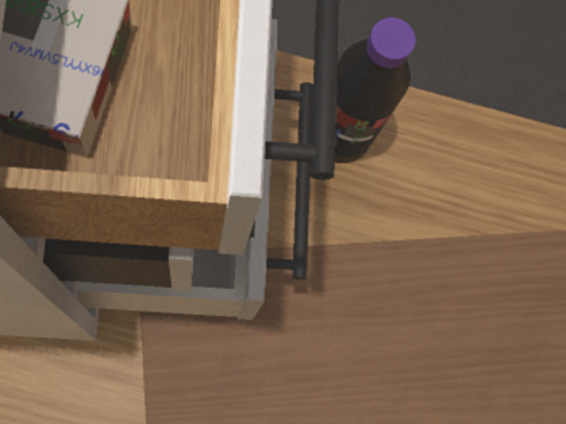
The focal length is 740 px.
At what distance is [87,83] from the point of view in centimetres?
34.8

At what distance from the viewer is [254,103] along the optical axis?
28.1 cm

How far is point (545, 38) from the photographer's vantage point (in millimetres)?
1817

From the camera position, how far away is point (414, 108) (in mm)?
680

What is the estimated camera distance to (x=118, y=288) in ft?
1.658

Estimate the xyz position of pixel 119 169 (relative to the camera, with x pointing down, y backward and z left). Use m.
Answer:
(-0.021, -0.368, 0.082)

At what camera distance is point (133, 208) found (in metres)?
0.300

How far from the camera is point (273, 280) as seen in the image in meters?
0.619

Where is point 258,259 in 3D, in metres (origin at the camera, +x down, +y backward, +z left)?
(0.033, -0.505, 0.017)

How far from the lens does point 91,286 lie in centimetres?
50.3
